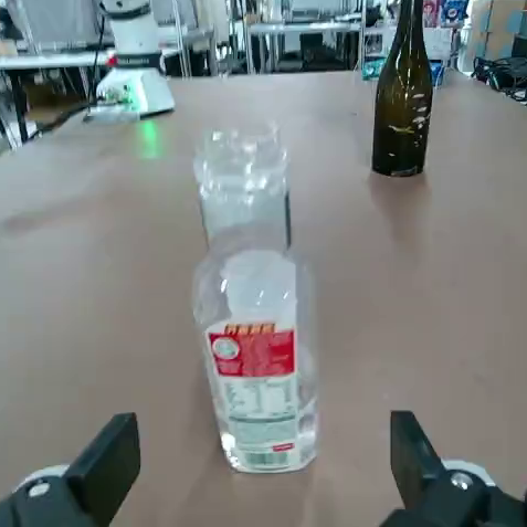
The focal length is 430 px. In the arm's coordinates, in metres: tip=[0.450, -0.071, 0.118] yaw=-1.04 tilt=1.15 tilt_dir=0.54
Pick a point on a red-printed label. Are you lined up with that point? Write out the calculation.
Red-printed label: pixel (250, 350)
Where the gripper would land if lowered vertically: below the picture
Offset right in the picture ≈ -0.011 m
Offset up in the picture ≈ 0.050 m
Picture right, in the arm's axes = (cos(yaw), sin(yaw)) = (cos(-1.04), sin(-1.04)) = (0.506, -0.862)
Picture up, in the arm's axes = (-sin(yaw), cos(yaw)) = (0.862, 0.506)
Move = offset right × picture right + offset up × picture up = -0.011 × (0.506, -0.862) + 0.050 × (0.862, 0.506) = (0.038, 0.035) m
Goal = tip + move = (0.450, -0.071) + (0.038, 0.035) = (0.488, -0.036) m
Distance to move = √(0.038² + 0.035²) = 0.052 m
Lined up (within 0.02 m)? 0.052 ≥ 0.02, so no
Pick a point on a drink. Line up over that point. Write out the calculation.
Drink: pixel (252, 288)
Where the gripper would land if lowered vertically: below the picture
Offset right in the picture ≈ -0.009 m
Offset up in the picture ≈ 0.056 m
Picture right, in the arm's axes = (cos(yaw), sin(yaw)) = (cos(-1.04), sin(-1.04)) = (0.506, -0.862)
Picture up, in the arm's axes = (-sin(yaw), cos(yaw)) = (0.862, 0.506)
Move = offset right × picture right + offset up × picture up = -0.009 × (0.506, -0.862) + 0.056 × (0.862, 0.506) = (0.044, 0.036) m
Goal = tip + move = (0.450, -0.071) + (0.044, 0.036) = (0.494, -0.035) m
Distance to move = √(0.044² + 0.036²) = 0.057 m
Lined up already (within 0.02 m)? 0.057 ≥ 0.02, so no
